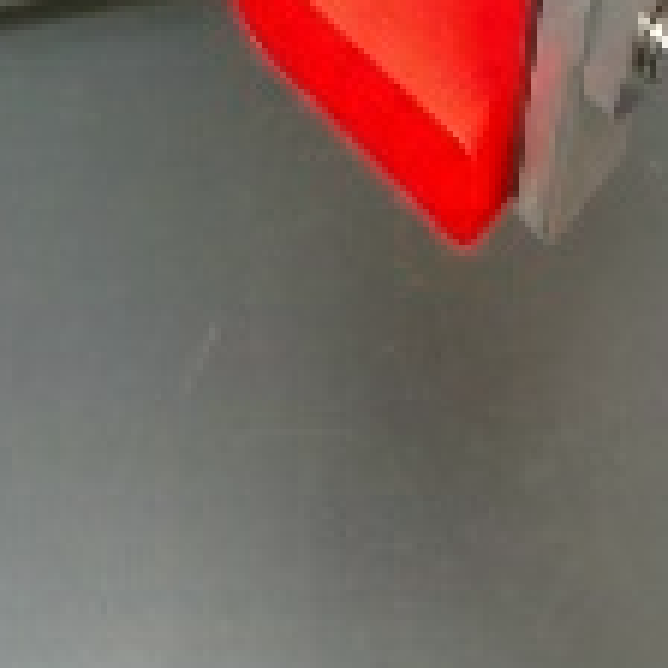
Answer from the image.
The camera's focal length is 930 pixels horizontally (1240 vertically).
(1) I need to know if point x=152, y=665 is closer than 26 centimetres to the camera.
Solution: Yep.
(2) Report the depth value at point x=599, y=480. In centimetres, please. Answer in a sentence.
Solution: The camera is separated from point x=599, y=480 by 22.4 centimetres.
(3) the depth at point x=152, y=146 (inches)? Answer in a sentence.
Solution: Relative to the camera, point x=152, y=146 sits at a depth of 10.1 inches.
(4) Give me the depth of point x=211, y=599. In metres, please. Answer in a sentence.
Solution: Point x=211, y=599 is at a depth of 0.211 metres.
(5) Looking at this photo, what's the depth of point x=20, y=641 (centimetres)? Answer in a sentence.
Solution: Looking through the camera, point x=20, y=641 is about 20.7 centimetres away.
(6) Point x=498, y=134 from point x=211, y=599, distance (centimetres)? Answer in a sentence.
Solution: distance from point x=498, y=134 to point x=211, y=599 is roughly 12.2 centimetres
